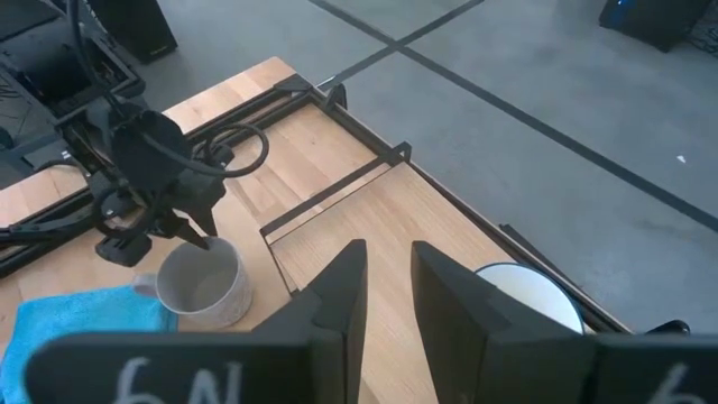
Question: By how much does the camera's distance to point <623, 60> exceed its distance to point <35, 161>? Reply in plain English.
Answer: Point <623, 60> is more remote from the camera than point <35, 161> by 0.40 m.

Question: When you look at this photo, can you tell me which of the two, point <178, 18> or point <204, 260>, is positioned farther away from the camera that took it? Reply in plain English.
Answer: Of point <178, 18> and point <204, 260>, the more remote from the camera is point <178, 18>.

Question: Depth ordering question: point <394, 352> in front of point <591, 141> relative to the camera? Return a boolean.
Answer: true

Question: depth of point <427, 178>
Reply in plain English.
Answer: The distance between the lens and point <427, 178> is 0.62 m.

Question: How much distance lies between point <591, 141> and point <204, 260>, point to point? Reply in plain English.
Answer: Taking depth into account, point <591, 141> and point <204, 260> are 1.91 m apart.

